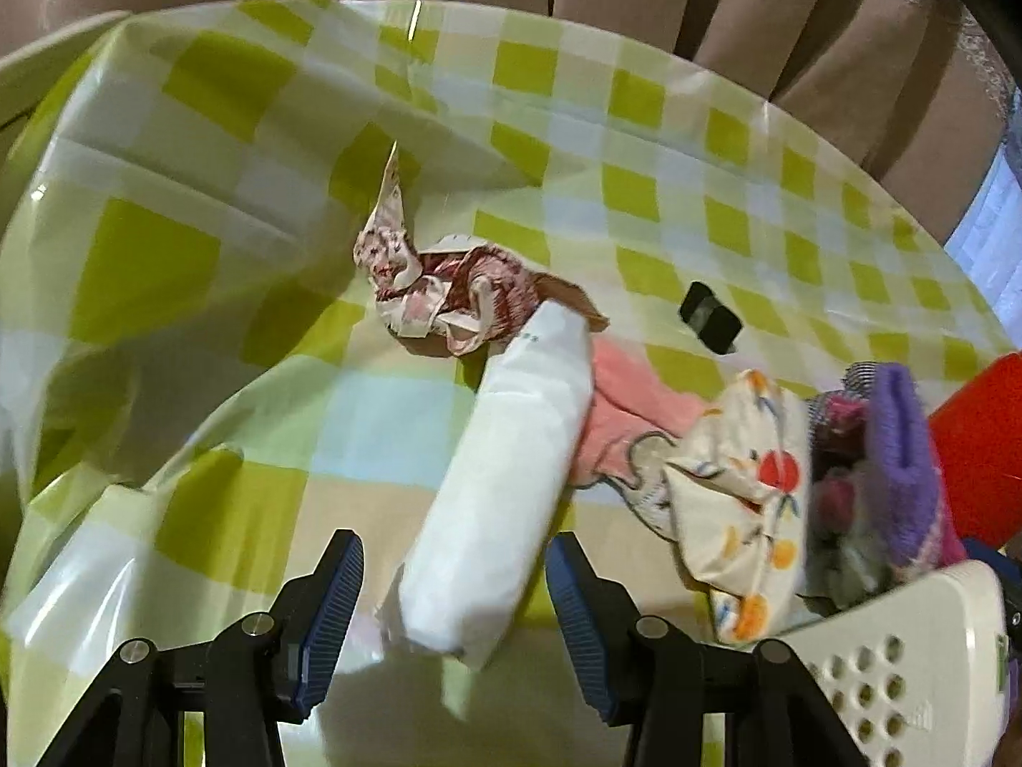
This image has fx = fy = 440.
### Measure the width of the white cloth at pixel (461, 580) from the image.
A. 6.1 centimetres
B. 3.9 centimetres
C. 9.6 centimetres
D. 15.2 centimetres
B

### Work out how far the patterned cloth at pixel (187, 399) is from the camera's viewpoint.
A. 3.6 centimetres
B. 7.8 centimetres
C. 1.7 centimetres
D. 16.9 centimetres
D

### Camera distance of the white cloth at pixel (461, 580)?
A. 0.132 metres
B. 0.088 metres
A

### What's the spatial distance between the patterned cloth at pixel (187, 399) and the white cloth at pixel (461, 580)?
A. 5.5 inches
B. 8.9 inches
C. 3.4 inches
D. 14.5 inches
A

